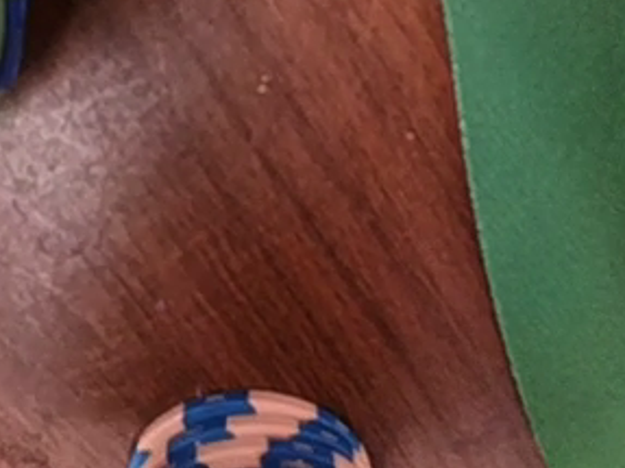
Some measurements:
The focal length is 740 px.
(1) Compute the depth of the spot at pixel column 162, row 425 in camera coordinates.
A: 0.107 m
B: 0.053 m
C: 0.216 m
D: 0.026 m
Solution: A
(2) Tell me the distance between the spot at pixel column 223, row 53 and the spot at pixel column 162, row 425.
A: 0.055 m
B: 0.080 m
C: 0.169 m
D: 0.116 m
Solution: A
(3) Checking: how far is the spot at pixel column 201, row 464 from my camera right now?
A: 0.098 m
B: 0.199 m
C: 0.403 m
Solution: A
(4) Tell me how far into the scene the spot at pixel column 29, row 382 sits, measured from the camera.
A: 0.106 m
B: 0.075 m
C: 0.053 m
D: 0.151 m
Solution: A
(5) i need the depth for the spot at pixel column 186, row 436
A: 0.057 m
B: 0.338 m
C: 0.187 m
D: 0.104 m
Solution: D
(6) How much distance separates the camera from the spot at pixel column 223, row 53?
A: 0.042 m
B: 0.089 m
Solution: B
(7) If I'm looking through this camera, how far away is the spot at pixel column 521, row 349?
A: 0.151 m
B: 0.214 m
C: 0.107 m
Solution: C
